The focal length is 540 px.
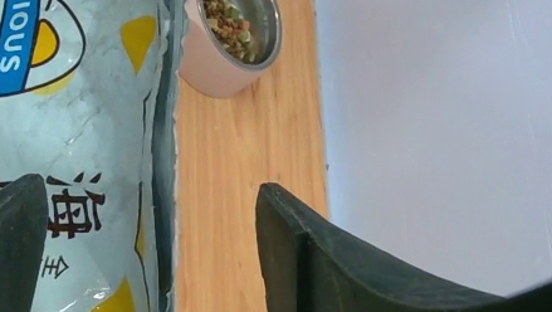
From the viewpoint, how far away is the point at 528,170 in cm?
62.6

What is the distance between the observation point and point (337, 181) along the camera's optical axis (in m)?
0.76

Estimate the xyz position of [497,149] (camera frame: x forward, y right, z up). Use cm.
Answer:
(64.7, 23.7, 0.9)

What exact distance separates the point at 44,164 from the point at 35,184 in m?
0.06

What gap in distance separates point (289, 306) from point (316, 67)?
680 mm

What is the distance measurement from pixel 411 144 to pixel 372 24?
172 mm

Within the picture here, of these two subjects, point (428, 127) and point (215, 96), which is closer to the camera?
point (215, 96)

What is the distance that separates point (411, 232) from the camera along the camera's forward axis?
27.26 inches

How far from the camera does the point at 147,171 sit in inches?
7.05

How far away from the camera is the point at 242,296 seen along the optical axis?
581 mm

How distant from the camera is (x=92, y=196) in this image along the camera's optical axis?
19.4 cm

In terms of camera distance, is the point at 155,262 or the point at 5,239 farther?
the point at 155,262

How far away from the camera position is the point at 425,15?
711 mm

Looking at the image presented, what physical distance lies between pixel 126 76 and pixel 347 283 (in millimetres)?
142

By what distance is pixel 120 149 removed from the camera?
195mm

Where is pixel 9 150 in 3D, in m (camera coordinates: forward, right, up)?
(0.199, -0.105, 0.002)

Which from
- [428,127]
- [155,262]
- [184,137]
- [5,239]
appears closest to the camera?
[5,239]

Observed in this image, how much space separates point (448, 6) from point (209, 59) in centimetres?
32.3

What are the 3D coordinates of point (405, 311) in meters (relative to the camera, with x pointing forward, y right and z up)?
(0.059, 0.013, -0.016)

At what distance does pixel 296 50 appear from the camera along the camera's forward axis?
73.5cm

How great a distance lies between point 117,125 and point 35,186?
64mm

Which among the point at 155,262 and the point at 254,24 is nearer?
the point at 155,262

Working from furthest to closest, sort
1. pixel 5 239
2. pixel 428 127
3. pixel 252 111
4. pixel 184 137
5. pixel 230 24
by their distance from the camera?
pixel 428 127 > pixel 252 111 > pixel 230 24 > pixel 184 137 > pixel 5 239
